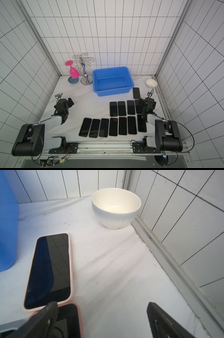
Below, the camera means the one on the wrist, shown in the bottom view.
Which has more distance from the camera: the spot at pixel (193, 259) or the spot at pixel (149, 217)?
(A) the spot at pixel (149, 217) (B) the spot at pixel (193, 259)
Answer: A
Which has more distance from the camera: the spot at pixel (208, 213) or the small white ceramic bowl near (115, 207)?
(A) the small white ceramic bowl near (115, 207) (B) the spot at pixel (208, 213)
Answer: A
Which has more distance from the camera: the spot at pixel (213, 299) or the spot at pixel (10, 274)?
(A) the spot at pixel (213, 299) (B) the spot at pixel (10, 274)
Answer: A
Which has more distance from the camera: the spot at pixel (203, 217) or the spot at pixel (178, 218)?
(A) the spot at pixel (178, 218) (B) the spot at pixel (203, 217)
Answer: A
